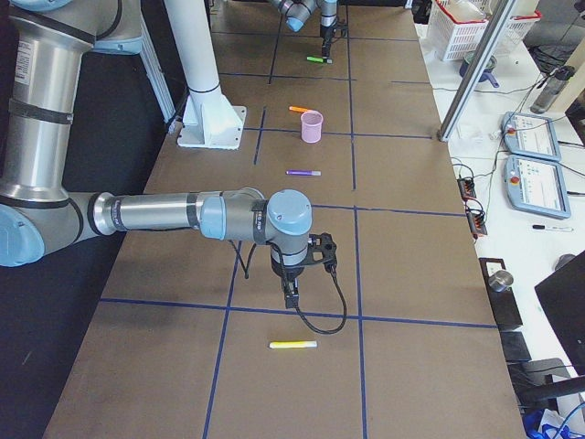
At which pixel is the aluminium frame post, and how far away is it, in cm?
(444, 133), 141.0 cm
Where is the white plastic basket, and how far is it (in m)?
(455, 26), 1.799 m
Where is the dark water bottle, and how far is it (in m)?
(550, 87), 1.648 m
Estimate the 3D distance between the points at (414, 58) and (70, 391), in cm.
201.4
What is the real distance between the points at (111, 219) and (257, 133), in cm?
85.5
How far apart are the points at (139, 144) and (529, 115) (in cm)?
184.9
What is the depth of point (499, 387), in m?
0.90
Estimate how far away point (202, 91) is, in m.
1.28
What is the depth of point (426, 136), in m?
1.46
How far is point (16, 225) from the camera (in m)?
0.56
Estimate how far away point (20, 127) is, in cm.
55.2
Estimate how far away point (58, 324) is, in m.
1.00
